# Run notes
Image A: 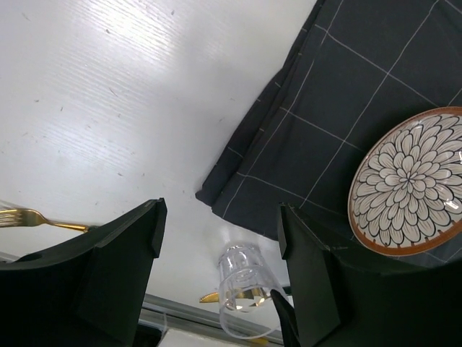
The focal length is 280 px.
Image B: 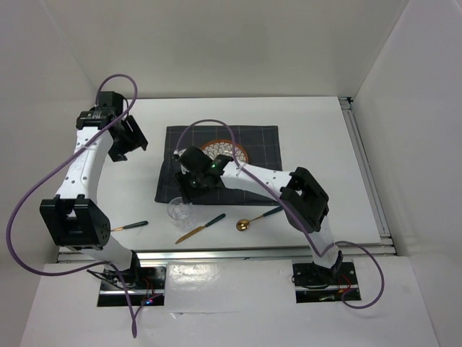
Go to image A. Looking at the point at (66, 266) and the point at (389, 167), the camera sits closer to the point at (66, 266).
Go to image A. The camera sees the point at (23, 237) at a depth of thirty-four centimetres.
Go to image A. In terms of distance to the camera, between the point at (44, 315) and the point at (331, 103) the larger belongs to the point at (331, 103).
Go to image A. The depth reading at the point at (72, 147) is thirty-one centimetres.
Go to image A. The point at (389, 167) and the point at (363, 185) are four centimetres apart.
